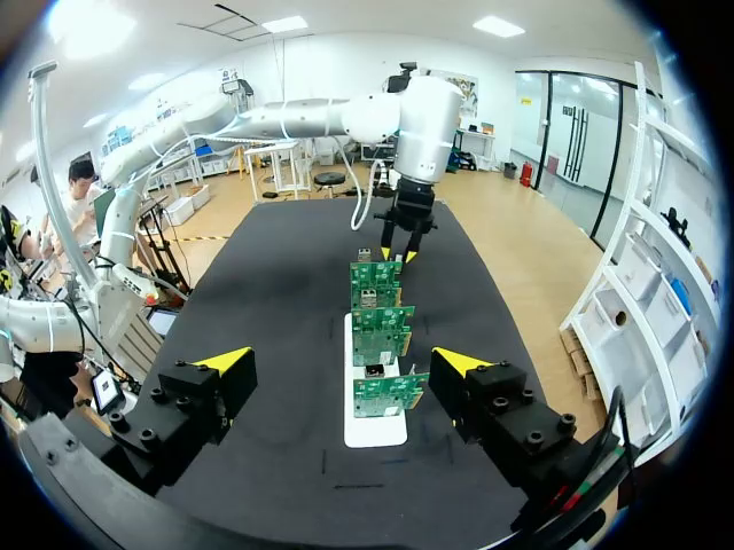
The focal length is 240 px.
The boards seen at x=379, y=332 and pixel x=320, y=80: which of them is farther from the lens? Pixel x=320, y=80
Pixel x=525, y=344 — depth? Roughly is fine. 1.09m
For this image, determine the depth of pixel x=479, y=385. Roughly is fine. 0.06m
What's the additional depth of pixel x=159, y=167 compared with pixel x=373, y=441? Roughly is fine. 1.99m
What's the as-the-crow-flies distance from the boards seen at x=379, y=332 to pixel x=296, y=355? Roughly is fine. 0.16m
